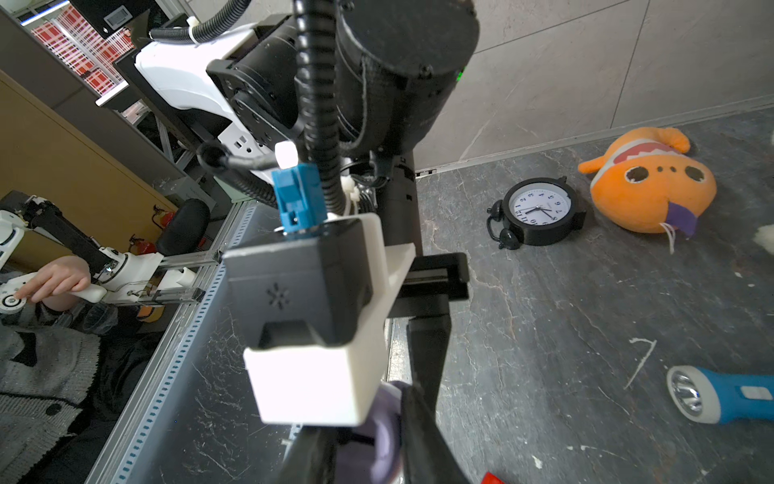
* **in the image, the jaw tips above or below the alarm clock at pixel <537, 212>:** below
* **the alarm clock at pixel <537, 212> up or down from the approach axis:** down
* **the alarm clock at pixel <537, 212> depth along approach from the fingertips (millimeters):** 349
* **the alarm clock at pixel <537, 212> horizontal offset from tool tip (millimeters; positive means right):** 262
